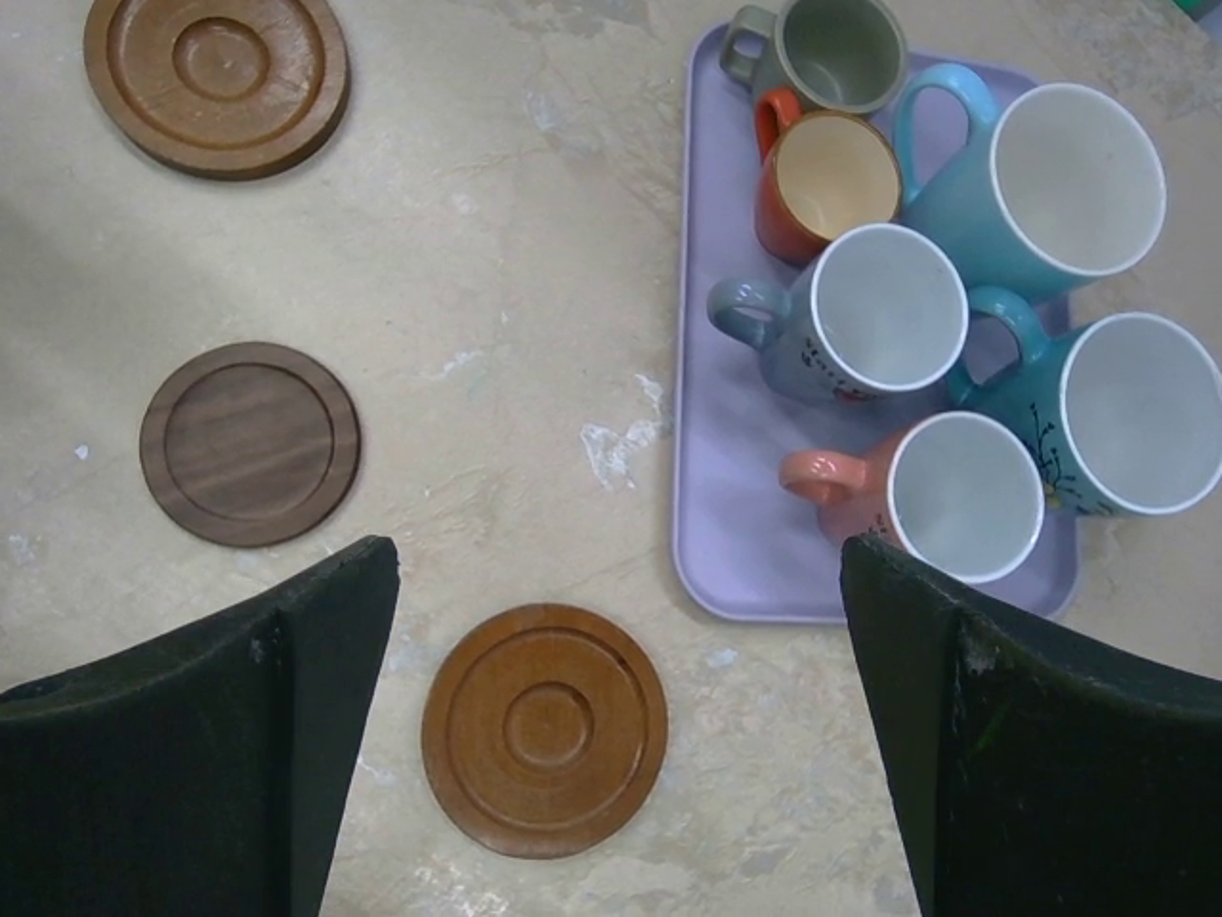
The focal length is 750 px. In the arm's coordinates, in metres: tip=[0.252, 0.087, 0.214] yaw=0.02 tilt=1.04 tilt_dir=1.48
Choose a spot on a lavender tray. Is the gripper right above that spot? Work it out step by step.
Lavender tray: pixel (753, 554)
Where the gripper would land: (536, 561)
Error right in the image ≈ 0.104 m
Error up in the image ≈ 0.003 m
Image right, in the arm's axes = (cos(yaw), sin(yaw)) = (cos(0.02), sin(0.02)) = (1.000, 0.020)
Image up, in the arm's axes = (-sin(yaw), cos(yaw)) = (-0.020, 1.000)
Move = error right · image right + error up · image up = 0.104 · (1.000, 0.020) + 0.003 · (-0.020, 1.000) = (0.104, 0.005) m
New position = tip + move = (0.252, 0.087) + (0.104, 0.005) = (0.356, 0.092) m
Length of the move = √(0.104² + 0.005²) = 0.104 m
Lined up (within 0.02 m)? 0.104 ≥ 0.02, so no
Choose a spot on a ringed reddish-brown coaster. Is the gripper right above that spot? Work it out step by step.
Ringed reddish-brown coaster: pixel (545, 711)
Where the gripper would land: (536, 561)
Error right in the image ≈ 0.004 m
Error up in the image ≈ -0.067 m
Image right, in the arm's axes = (cos(yaw), sin(yaw)) = (cos(0.02), sin(0.02)) = (1.000, 0.020)
Image up, in the arm's axes = (-sin(yaw), cos(yaw)) = (-0.020, 1.000)
Move = error right · image right + error up · image up = 0.004 · (1.000, 0.020) + (-0.067) · (-0.020, 1.000) = (0.005, -0.067) m
New position = tip + move = (0.252, 0.087) + (0.005, -0.067) = (0.257, 0.020) m
Length of the move = √(0.005² + (-0.067)²) = 0.067 m
Lined up (within 0.02 m)? 0.067 ≥ 0.02, so no
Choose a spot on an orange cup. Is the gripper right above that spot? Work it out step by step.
Orange cup: pixel (829, 182)
Where the gripper would land: (536, 561)
Error right in the image ≈ 0.124 m
Error up in the image ≈ 0.170 m
Image right, in the arm's axes = (cos(yaw), sin(yaw)) = (cos(0.02), sin(0.02)) = (1.000, 0.020)
Image up, in the arm's axes = (-sin(yaw), cos(yaw)) = (-0.020, 1.000)
Move = error right · image right + error up · image up = 0.124 · (1.000, 0.020) + 0.170 · (-0.020, 1.000) = (0.121, 0.172) m
New position = tip + move = (0.252, 0.087) + (0.121, 0.172) = (0.373, 0.259) m
Length of the move = √(0.121² + 0.172²) = 0.210 m
Lined up (within 0.02 m)? 0.210 ≥ 0.02, so no
